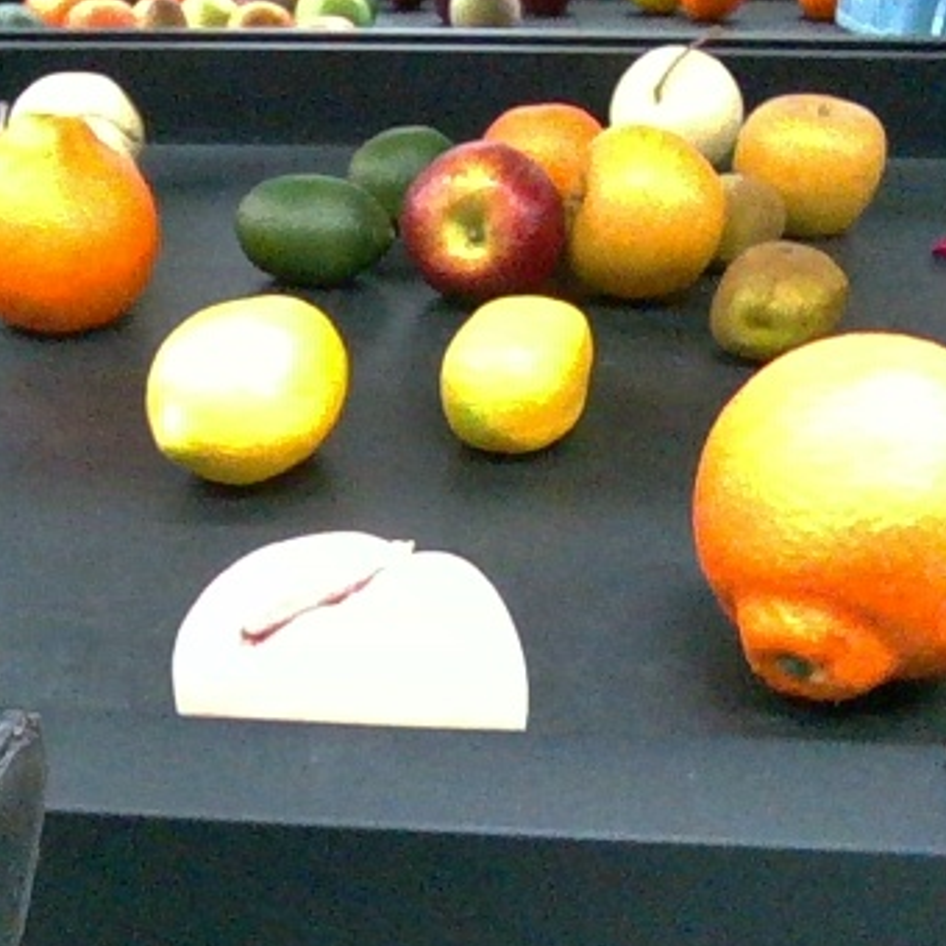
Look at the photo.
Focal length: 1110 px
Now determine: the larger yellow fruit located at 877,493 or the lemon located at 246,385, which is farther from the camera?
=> lemon
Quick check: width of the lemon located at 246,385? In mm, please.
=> 76
